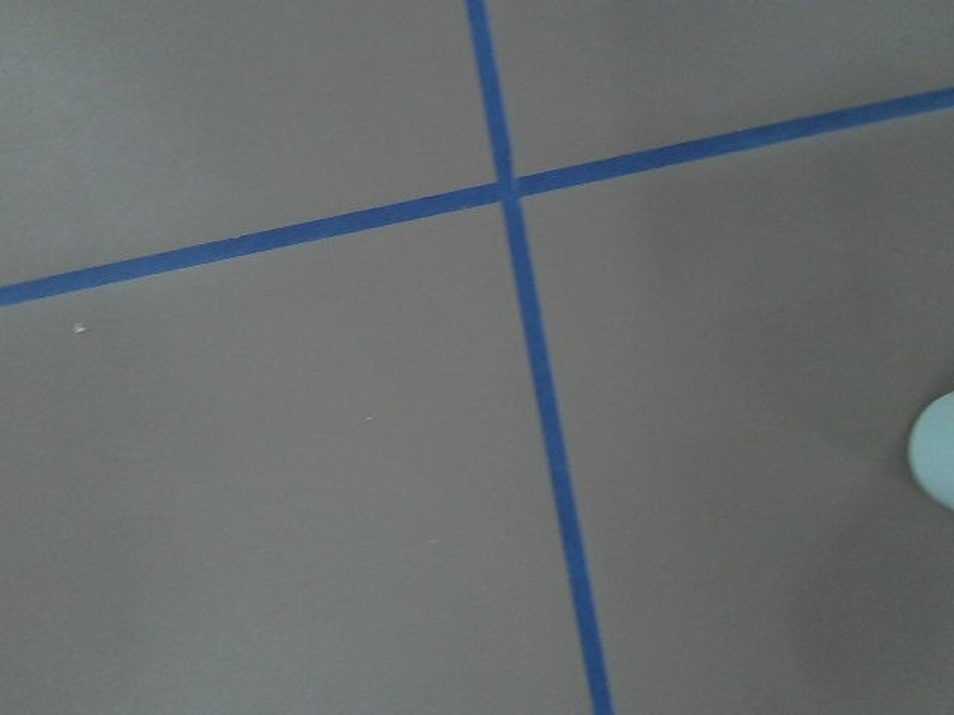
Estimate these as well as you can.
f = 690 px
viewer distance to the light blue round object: 319 millimeters.
